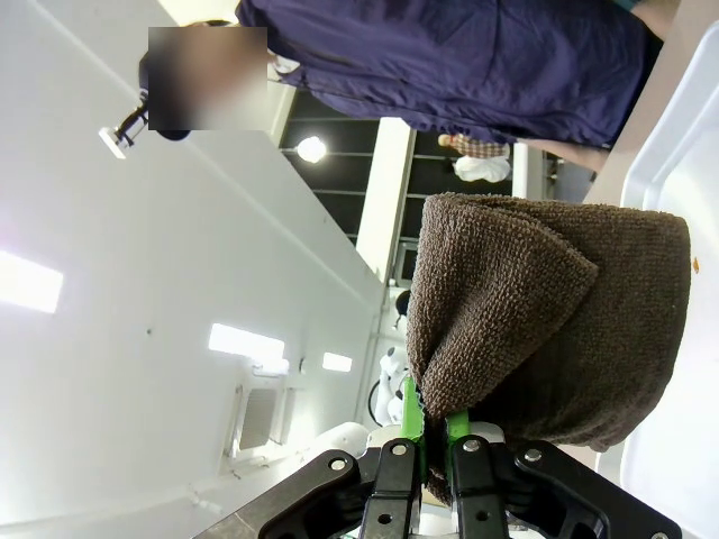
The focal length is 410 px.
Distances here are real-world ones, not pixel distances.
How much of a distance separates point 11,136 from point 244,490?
2849 mm

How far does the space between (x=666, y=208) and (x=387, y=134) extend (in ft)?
19.793

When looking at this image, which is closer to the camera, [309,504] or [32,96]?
[309,504]

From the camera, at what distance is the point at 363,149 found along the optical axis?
19.444 feet

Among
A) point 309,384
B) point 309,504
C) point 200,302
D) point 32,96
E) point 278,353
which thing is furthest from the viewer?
point 309,384

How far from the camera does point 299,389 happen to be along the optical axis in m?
3.748

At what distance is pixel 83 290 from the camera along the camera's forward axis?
5.242ft

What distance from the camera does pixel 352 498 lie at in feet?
0.306

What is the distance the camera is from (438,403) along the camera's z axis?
0.112 meters

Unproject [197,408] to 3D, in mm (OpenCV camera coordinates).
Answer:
(-989, 799, 2387)

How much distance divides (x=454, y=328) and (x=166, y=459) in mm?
2517

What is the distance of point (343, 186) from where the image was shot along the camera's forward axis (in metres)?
6.017

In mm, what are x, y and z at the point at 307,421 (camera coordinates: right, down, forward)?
(-463, 1396, 3920)

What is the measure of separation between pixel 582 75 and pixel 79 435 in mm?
2183

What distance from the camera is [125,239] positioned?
1826mm

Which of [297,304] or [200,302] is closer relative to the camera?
[200,302]

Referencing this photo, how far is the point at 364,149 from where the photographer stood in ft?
19.427

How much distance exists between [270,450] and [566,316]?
3537 millimetres

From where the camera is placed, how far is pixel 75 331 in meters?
1.559

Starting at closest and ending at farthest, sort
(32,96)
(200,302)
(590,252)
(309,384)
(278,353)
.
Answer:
(590,252), (32,96), (200,302), (278,353), (309,384)

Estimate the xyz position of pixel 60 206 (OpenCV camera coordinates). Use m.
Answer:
(-1.273, -0.328, 1.441)

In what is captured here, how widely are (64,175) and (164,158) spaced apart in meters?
0.656
